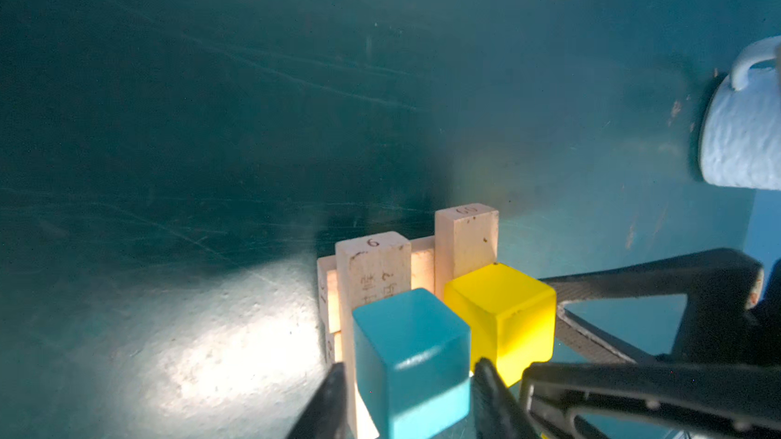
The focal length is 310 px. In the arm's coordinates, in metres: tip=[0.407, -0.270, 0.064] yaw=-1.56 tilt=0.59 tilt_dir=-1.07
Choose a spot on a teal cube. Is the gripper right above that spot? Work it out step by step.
Teal cube: at (412, 351)
Spot straight below the gripper: (407, 376)
Gap right in the picture ≈ 0.001 m
Gap up in the picture ≈ 0.010 m
Picture right, in the arm's axes = (cos(yaw), sin(yaw)) = (cos(-1.56), sin(-1.56)) = (0.011, -1.000)
Picture up, in the arm's axes = (-sin(yaw), cos(yaw)) = (1.000, 0.011)
Move = gap right × picture right + gap up × picture up = 0.001 × (0.011, -1.000) + 0.010 × (1.000, 0.011) = (0.010, -0.001) m
New position = tip + move = (0.407, -0.270) + (0.010, -0.001) = (0.417, -0.271) m
Distance to move = √(0.010² + (-0.001)²) = 0.010 m
Lined up (within 0.02 m)? 0.010 < 0.02, so yes
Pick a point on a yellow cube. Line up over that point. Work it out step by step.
Yellow cube: at (500, 312)
Spot straight below the gripper: (407, 376)
Gap right in the picture ≈ 0.036 m
Gap up in the picture ≈ 0.011 m
Picture right, in the arm's axes = (cos(yaw), sin(yaw)) = (cos(-1.56), sin(-1.56)) = (0.011, -1.000)
Picture up, in the arm's axes = (-sin(yaw), cos(yaw)) = (1.000, 0.011)
Move = gap right × picture right + gap up × picture up = 0.036 × (0.011, -1.000) + 0.011 × (1.000, 0.011) = (0.011, -0.036) m
New position = tip + move = (0.407, -0.270) + (0.011, -0.036) = (0.418, -0.306) m
Distance to move = √(0.011² + (-0.036)²) = 0.038 m
Lined up to begin with (within 0.02 m)? 0.038 ≥ 0.02, so no
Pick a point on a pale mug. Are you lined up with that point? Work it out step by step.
Pale mug: at (759, 141)
Spot straight below the gripper: (407, 376)
Gap right in the picture ≈ 0.336 m
Gap up in the picture ≈ 0.059 m
Picture right, in the arm's axes = (cos(yaw), sin(yaw)) = (cos(-1.56), sin(-1.56)) = (0.011, -1.000)
Picture up, in the arm's axes = (-sin(yaw), cos(yaw)) = (1.000, 0.011)
Move = gap right × picture right + gap up × picture up = 0.336 × (0.011, -1.000) + 0.059 × (1.000, 0.011) = (0.063, -0.335) m
New position = tip + move = (0.407, -0.270) + (0.063, -0.335) = (0.470, -0.605) m
Distance to move = √(0.063² + (-0.335)²) = 0.341 m
Lined up (within 0.02 m)? 0.341 ≥ 0.02, so no
